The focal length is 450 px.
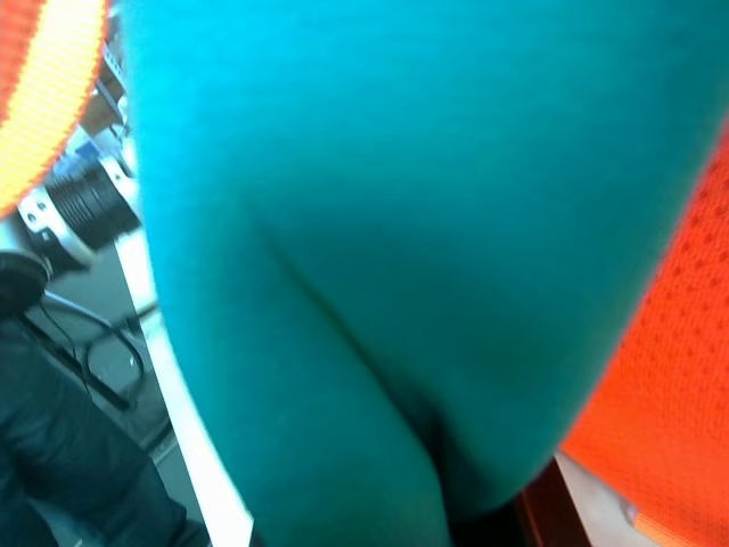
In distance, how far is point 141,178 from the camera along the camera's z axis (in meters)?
0.06

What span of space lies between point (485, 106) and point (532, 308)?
0.085ft

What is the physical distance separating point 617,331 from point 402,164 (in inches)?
1.54

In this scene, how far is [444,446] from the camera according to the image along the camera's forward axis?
63 mm

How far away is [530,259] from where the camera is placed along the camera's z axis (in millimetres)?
56

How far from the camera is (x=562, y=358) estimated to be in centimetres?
6.0

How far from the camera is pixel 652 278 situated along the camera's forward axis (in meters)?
0.06

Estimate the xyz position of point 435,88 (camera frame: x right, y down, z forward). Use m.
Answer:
(0.009, -0.021, 0.051)

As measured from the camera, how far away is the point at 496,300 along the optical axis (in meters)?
0.06

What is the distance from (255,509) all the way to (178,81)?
0.06 meters

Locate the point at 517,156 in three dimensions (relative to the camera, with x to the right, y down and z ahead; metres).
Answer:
(0.019, -0.014, 0.053)

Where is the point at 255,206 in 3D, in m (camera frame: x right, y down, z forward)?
(-0.012, -0.008, 0.053)

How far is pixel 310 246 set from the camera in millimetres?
55

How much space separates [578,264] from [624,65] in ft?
0.08

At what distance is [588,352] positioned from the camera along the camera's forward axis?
0.201ft

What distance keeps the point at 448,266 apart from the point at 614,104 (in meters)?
0.03

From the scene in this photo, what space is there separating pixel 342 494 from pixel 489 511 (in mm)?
22

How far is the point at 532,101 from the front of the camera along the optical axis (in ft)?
0.17
